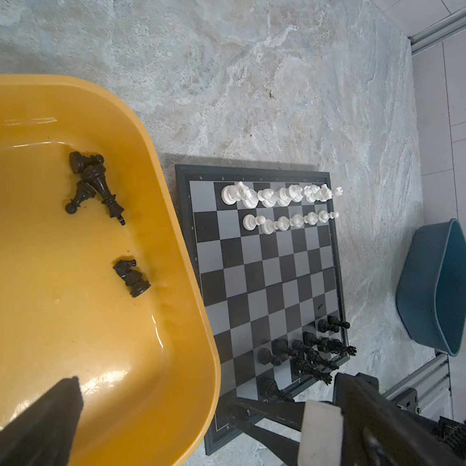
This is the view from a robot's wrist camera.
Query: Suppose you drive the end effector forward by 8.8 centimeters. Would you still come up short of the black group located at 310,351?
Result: Yes.
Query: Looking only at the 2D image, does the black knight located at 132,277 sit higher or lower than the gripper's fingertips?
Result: Higher.
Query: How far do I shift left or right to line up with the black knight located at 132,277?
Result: Left: 6.4 centimeters.
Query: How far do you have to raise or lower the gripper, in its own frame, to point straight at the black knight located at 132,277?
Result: Down: 4.9 centimeters.
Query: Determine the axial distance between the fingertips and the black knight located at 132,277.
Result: Approximately 13.1 centimeters.
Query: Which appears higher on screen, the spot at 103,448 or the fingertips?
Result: The fingertips.
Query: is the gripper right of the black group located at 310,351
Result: No.
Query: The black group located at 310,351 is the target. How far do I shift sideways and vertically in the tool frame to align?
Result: Right: 12.5 centimeters, down: 19.1 centimeters.
